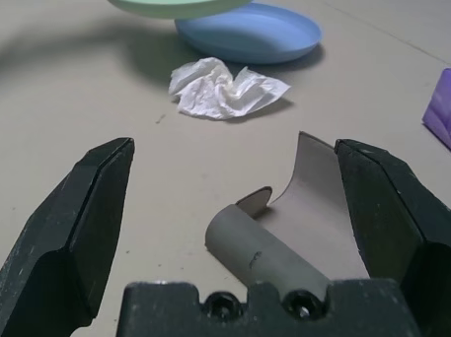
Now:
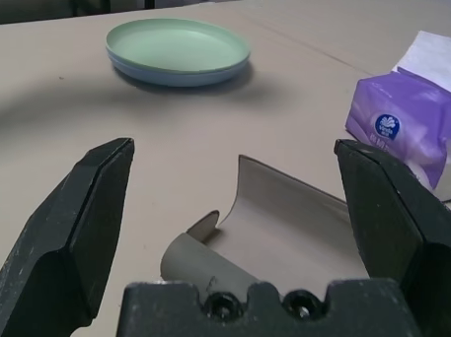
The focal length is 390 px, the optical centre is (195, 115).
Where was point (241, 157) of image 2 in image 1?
[302, 134]
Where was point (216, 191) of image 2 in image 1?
[272, 170]
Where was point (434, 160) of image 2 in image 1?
out of view
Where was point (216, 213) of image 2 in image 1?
[269, 189]
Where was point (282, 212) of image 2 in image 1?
[341, 197]
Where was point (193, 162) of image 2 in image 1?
[251, 138]
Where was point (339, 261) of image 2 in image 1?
hidden
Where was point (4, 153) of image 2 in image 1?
[68, 110]
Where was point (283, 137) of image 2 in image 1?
[350, 123]
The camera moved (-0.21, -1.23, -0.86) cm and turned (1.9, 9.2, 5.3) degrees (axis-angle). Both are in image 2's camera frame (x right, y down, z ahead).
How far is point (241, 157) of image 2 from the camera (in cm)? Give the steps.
Same point in image 1: (302, 134)
Lens distortion: small
With the camera's turn undone = (302, 134) rotated by (-1.9, -9.2, -5.3) degrees = (239, 139)
Disparity in y = 139 - 157 = -18 px
Pixels from centre = 139 - 115 = 24 px
Depth = (focal length · move down - pixels from centre · move ahead) / disparity = (390 · (-1.23) - 24 · (-0.86)) / (-18) = (-479.7 - (-20.64)) / (-18) = -459.06 / (-18) = 25.5 cm
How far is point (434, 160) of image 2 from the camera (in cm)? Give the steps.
Same point in image 1: out of view, so can't triangulate
Estimated depth ≈ 29.8 cm
